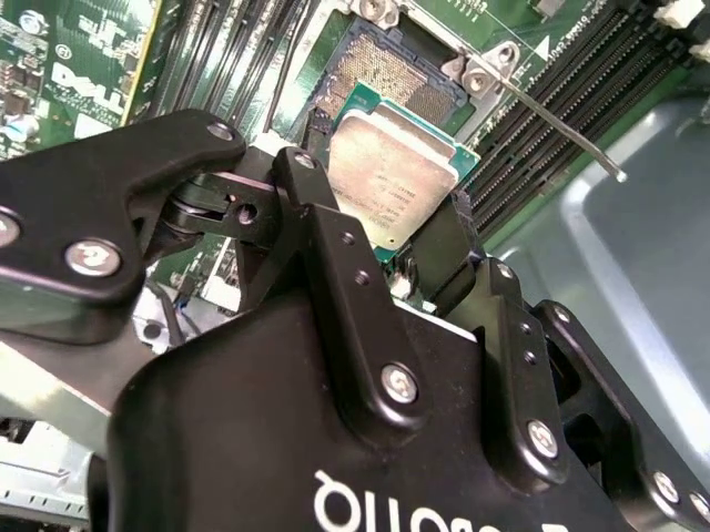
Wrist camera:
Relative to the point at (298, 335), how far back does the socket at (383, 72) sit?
Roughly 8.8 centimeters farther from the camera.

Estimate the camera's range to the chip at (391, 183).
14.7 centimeters from the camera.

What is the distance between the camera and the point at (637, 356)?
Depth: 14.0 centimeters.

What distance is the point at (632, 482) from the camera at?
Roughly 8.5 centimeters.

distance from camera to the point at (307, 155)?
Estimated at 11.9 centimeters.

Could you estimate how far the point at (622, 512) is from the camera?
The camera is 8.4 centimeters from the point at (622, 512).

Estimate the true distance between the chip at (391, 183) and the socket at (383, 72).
That's roughly 4.7 centimeters.

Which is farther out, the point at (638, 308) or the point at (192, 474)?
Probably the point at (638, 308).

